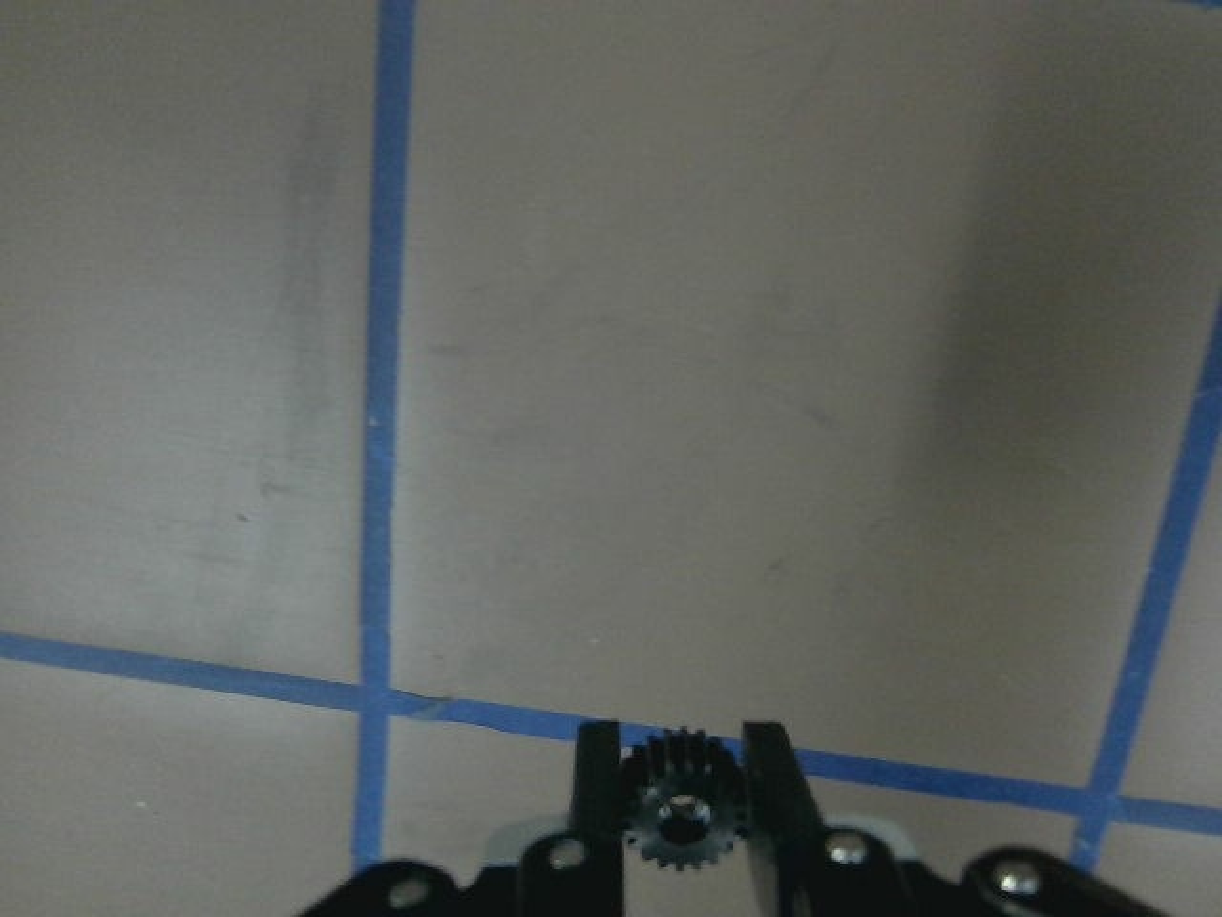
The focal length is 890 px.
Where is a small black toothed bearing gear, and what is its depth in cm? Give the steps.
Pixel: (684, 797)
Opposite edges: (679, 731), (688, 865)
Apparent size = √((688 - 679)² + (865 - 731)²) = 134 px
Actual size ≈ 2.1 cm
Depth = focal length · actual size / apparent size = 890 · 2.1 / 134 = 13.9 cm
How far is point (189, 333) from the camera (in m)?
0.269
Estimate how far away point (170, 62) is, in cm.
24.9
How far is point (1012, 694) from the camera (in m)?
0.279
